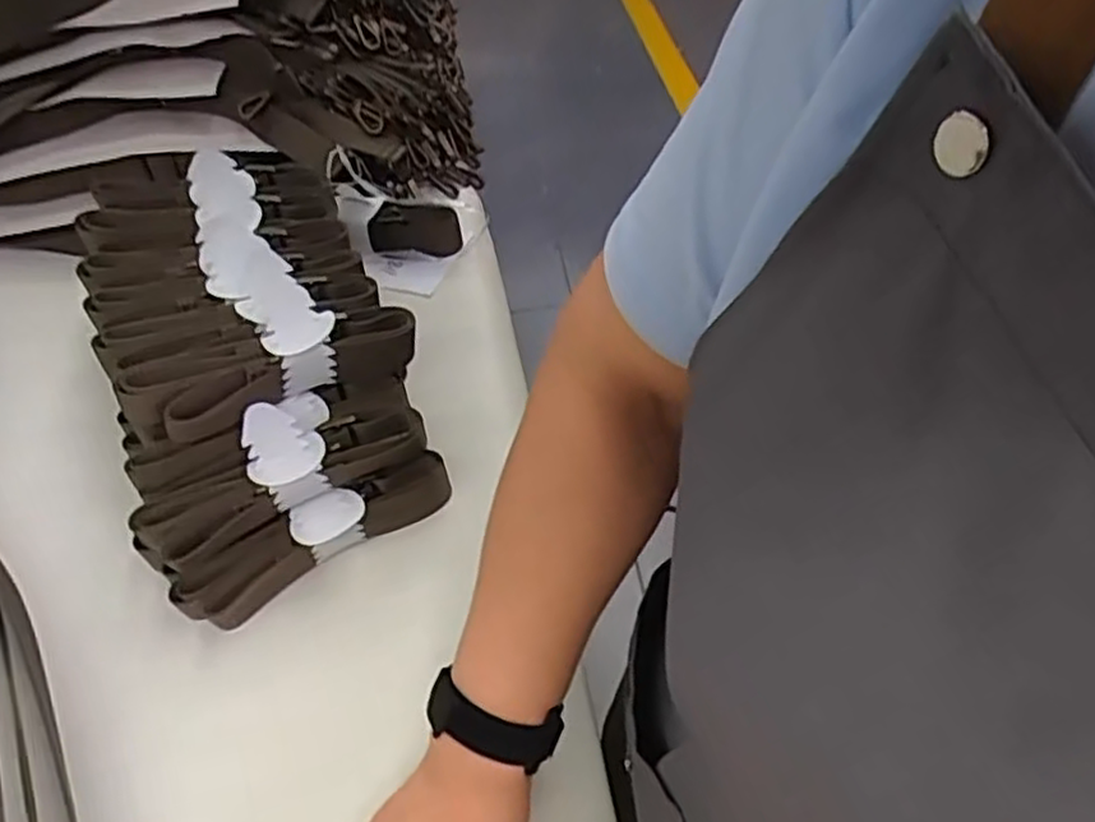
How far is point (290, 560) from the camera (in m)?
0.55
